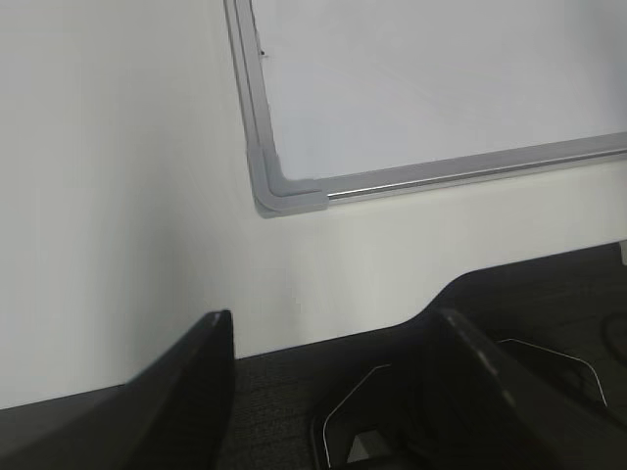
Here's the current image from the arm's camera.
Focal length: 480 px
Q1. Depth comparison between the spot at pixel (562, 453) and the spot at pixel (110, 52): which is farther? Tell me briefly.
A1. Probably the spot at pixel (110, 52).

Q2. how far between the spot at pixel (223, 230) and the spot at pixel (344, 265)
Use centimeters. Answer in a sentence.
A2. That's roughly 8.3 cm.

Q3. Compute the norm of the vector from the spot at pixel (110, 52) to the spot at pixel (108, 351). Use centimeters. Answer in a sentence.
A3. My estimate is 20.3 cm.

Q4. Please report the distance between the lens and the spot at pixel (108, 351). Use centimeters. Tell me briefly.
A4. Roughly 29.8 cm from the viewpoint.

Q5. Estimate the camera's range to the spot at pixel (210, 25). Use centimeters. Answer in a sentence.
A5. The camera is 35.0 cm from the spot at pixel (210, 25).

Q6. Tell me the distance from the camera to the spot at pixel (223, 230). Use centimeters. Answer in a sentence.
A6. It's about 31.8 cm away.

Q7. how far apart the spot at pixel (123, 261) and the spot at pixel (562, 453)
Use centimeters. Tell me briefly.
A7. roughly 29.1 cm

